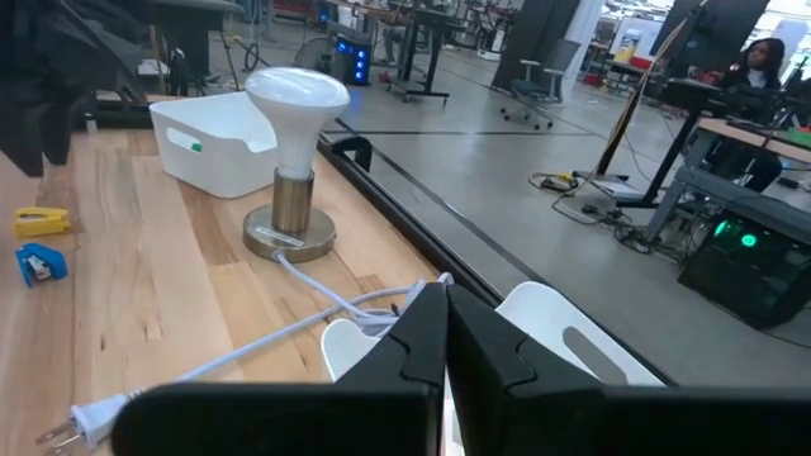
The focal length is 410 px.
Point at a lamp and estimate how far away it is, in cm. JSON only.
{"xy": [297, 95], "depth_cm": 35.2}
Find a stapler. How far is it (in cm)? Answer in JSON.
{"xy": [38, 221], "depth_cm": 37.2}
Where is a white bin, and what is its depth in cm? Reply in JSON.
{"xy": [216, 137], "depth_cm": 45.4}
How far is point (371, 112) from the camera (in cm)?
413.4
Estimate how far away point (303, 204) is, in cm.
42.9
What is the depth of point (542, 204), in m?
3.001
